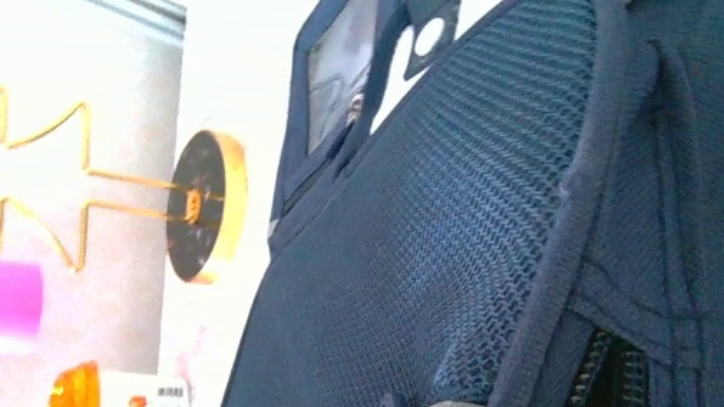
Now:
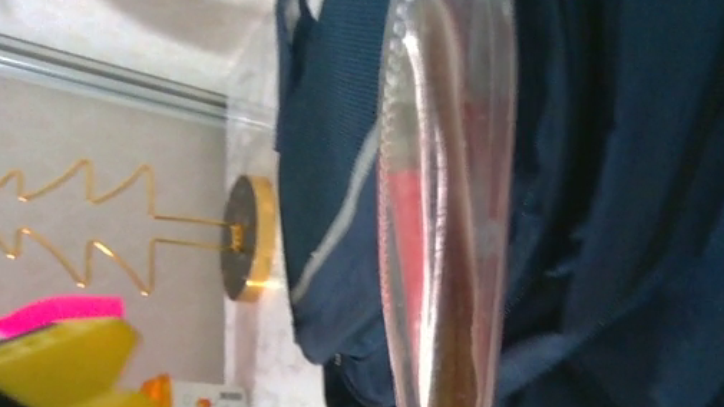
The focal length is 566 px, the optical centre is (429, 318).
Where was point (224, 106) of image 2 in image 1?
[182, 21]
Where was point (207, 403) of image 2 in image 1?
[142, 401]
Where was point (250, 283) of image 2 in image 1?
[207, 262]
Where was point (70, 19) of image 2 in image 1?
out of view
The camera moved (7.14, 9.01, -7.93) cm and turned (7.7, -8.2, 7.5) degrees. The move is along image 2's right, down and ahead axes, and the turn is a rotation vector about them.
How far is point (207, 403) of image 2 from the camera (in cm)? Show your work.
Same point in image 1: (142, 401)
Lens distortion: small
Without the rotation = (142, 401) rotated by (-7.7, 8.2, -7.5) degrees = (248, 504)
Parallax in y = 504 - 403 = 101 px
Pixels from centre = 504 - 318 = 186 px
Depth = (focal length * move down - pixels from centre * move ahead) / parallax = (566 * 9.01 - 186 * (-7.93)) / 101 = (5099.66 - (-1474.98)) / 101 = 6574.64 / 101 = 65.1 cm
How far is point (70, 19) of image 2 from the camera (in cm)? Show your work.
Same point in image 1: out of view, so can't triangulate
Depth by eye ≈ 69.4 cm
